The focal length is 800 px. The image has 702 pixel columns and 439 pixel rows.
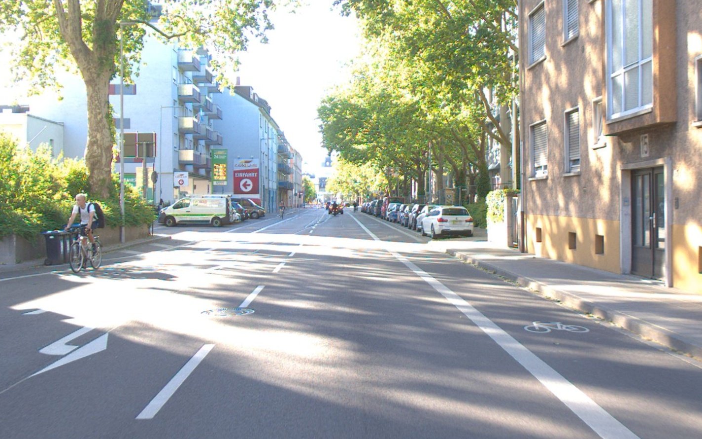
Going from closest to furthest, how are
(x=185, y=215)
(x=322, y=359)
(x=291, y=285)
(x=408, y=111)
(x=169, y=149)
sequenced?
(x=322, y=359)
(x=291, y=285)
(x=408, y=111)
(x=185, y=215)
(x=169, y=149)

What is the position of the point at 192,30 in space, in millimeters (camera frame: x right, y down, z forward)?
(-8751, -9970, 44248)

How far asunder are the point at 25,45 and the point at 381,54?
19.6 m

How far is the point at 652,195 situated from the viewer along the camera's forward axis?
14.1m

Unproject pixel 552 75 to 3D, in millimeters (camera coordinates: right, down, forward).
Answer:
(5085, -3460, 19761)

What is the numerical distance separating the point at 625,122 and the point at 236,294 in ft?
24.5

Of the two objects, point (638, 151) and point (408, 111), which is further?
point (408, 111)

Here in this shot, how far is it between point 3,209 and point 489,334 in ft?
59.4

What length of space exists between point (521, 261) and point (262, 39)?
2503 centimetres

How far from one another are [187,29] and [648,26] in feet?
115

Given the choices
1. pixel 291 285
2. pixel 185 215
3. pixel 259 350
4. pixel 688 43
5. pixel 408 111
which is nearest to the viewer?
pixel 259 350

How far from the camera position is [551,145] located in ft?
66.2

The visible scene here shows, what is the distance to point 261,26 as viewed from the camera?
131 ft

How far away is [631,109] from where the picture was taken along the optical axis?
13973 mm

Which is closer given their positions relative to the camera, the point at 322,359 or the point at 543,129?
the point at 322,359

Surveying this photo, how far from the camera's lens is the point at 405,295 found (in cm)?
1277

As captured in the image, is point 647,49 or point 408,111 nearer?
point 647,49

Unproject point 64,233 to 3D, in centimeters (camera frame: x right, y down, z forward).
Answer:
(-831, 38, 2354)

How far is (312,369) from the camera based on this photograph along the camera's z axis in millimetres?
7265

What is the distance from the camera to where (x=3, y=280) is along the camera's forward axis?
677 inches

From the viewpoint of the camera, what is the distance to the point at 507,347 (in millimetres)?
8306

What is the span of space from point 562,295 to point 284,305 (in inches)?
178

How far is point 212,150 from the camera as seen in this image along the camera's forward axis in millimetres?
77977
